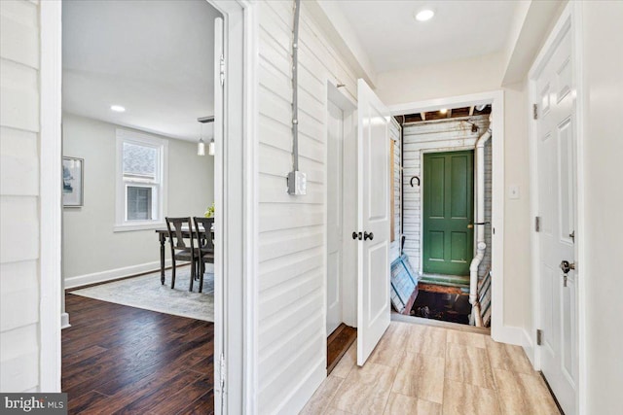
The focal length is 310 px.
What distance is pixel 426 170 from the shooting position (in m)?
5.19

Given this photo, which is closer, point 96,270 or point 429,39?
point 429,39

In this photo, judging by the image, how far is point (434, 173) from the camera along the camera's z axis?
5.14 m

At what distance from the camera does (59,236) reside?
0.74 m

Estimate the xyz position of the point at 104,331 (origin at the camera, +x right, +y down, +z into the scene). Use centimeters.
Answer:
(-190, 114, 287)

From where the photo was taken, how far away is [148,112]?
4.35 meters

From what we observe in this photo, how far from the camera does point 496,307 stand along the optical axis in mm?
2664

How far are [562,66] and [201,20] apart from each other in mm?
2316

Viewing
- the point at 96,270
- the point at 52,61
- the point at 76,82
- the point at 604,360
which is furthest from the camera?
the point at 96,270

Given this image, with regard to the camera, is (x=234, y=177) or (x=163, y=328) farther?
(x=163, y=328)

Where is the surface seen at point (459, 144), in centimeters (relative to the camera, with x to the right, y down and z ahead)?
(229, -98, 484)

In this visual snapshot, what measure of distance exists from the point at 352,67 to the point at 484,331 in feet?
8.65

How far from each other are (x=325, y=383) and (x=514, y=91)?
2.74 meters

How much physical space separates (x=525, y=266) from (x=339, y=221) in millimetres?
1578

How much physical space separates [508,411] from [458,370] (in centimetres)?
45

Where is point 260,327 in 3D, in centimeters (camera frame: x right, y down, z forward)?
(-24, 56, 145)

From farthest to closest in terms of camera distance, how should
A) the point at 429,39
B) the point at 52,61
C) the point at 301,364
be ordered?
the point at 429,39
the point at 301,364
the point at 52,61

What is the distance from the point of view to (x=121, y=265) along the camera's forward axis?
195 inches

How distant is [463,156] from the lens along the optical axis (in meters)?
4.93

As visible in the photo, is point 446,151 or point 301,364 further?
point 446,151

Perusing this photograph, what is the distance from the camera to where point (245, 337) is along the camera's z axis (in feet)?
4.58

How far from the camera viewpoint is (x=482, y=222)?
14.3ft

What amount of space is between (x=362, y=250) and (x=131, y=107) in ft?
12.3
